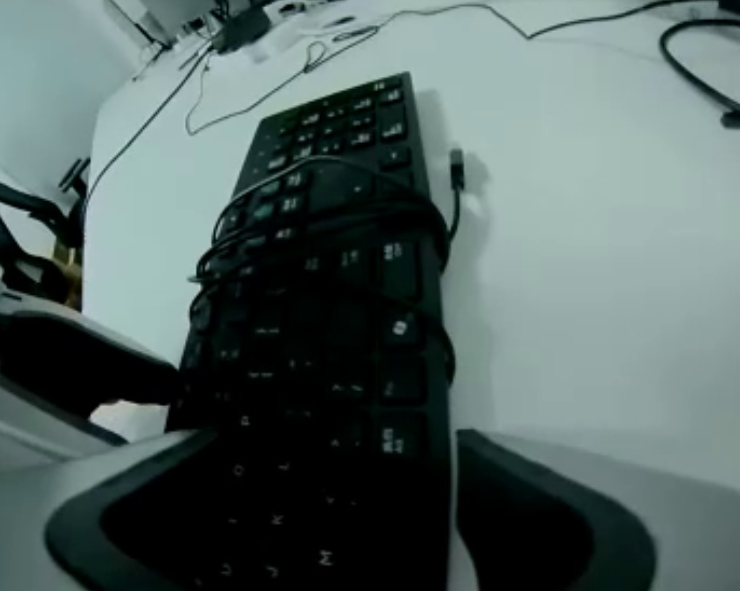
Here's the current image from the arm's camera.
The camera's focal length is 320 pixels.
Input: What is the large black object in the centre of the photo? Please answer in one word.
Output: Keyboard
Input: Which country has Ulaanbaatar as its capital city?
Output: Ulaanbaatar is the capital city of Mongolia.
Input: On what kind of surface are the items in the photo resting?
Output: They are resting on a smooth white tabletop.
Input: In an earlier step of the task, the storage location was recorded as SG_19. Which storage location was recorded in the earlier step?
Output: Storage location SG_19
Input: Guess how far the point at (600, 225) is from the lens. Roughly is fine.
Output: Around 0.13 meters.
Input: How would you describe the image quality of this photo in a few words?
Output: Slightly blurry with a greenish tint
